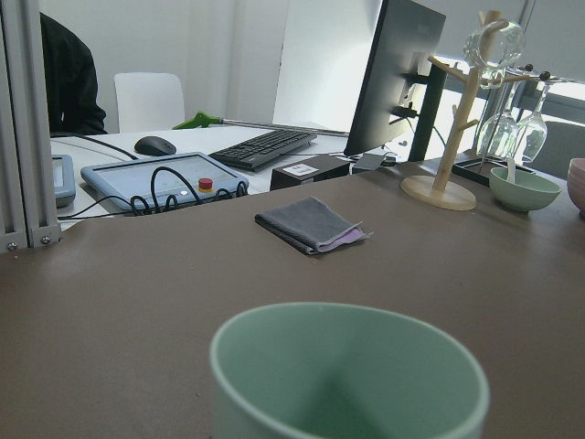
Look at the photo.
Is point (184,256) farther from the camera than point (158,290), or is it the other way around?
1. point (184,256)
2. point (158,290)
1
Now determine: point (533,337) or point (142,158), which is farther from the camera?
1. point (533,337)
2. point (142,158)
2
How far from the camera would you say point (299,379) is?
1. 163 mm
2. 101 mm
1
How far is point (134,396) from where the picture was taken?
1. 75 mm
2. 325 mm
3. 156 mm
2
